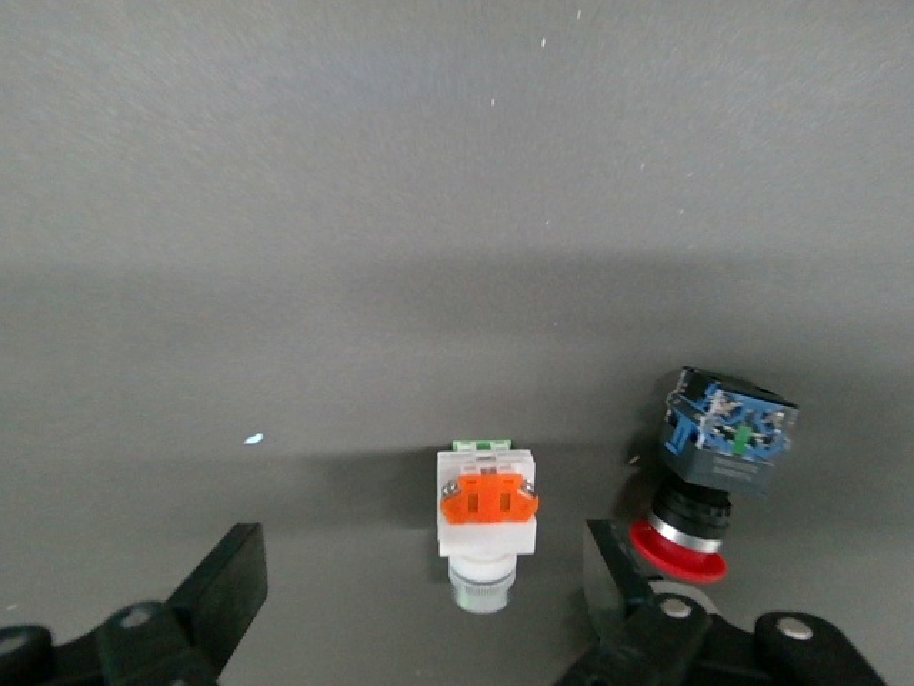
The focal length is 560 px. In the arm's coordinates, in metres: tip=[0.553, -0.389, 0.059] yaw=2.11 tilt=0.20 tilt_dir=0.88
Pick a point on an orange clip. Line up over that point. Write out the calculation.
Orange clip: pixel (489, 499)
Going straight down, the gripper lands at: (425, 459)
Offset right in the image ≈ 0.023 m
Offset up in the image ≈ -0.003 m
Image right, in the arm's axes = (cos(yaw), sin(yaw)) = (cos(2.11), sin(2.11)) = (-0.513, 0.858)
Image up, in the arm's axes = (-sin(yaw), cos(yaw)) = (-0.858, -0.513)
Move = offset right × image right + offset up × image up = 0.023 × (-0.513, 0.858) + (-0.003) × (-0.858, -0.513) = (-0.009, 0.021) m
Goal = tip + move = (0.553, -0.389) + (-0.009, 0.021) = (0.544, -0.368) m
Distance to move = √((-0.009)² + 0.021²) = 0.023 m
Lined up before the move (within 0.02 m)? 0.023 ≥ 0.02, so no
